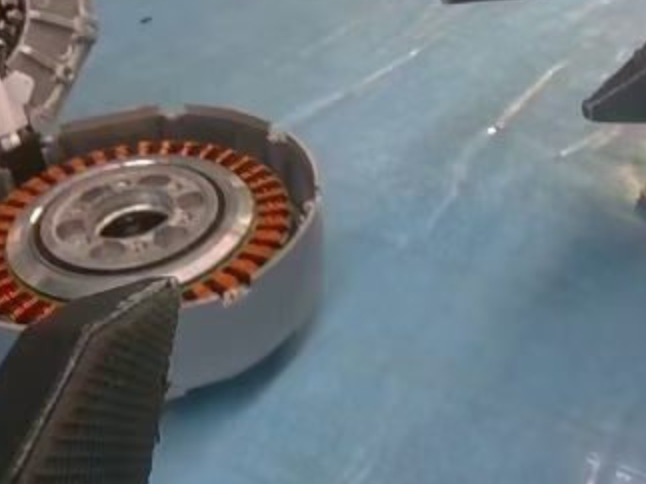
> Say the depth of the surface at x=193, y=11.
37.7 cm
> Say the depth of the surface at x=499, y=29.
34.6 cm
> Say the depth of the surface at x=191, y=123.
22.4 cm
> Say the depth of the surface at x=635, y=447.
16.9 cm
